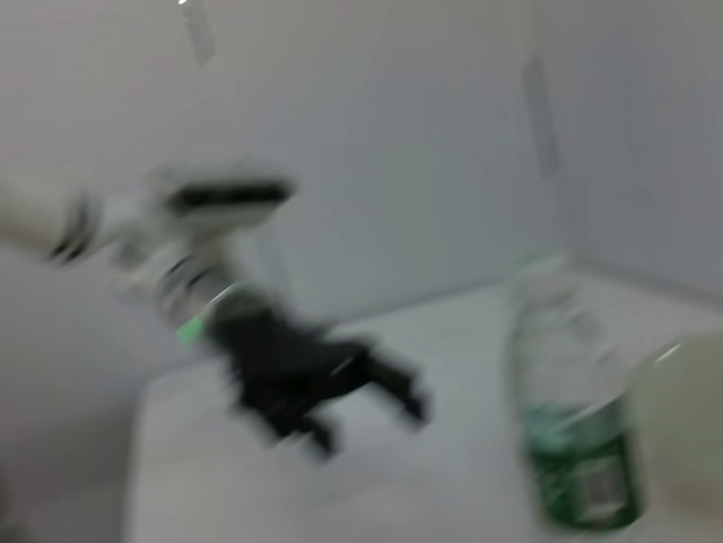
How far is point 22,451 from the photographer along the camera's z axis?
0.829 m

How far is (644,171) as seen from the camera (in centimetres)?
75.6

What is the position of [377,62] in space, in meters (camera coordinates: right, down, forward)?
(0.011, -0.257, 0.841)

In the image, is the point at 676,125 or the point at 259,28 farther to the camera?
the point at 259,28

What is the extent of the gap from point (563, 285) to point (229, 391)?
1.585 ft

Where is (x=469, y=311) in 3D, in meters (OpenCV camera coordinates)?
(0.123, 0.047, 0.841)

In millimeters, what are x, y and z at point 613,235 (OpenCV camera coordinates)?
(302, -46, 849)

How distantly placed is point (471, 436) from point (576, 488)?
19.0 centimetres

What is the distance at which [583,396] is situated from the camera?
1.135 feet

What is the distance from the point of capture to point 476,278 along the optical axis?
0.931 metres

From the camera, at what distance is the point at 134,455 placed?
2.074 ft

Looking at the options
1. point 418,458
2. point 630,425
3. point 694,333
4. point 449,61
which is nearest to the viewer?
point 630,425

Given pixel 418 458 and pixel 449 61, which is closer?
pixel 418 458

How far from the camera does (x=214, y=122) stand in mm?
806

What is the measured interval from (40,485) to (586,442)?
73.3cm

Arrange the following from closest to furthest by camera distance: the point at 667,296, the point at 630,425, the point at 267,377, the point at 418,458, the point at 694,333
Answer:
the point at 630,425
the point at 267,377
the point at 418,458
the point at 694,333
the point at 667,296

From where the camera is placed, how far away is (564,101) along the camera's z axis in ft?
2.835

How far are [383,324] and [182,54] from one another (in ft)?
1.292

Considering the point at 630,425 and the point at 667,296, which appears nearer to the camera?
the point at 630,425

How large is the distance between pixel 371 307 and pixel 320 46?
331 mm

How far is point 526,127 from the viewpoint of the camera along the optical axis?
90.8 cm

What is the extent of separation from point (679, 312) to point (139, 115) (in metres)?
0.623

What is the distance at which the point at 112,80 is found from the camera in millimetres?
768
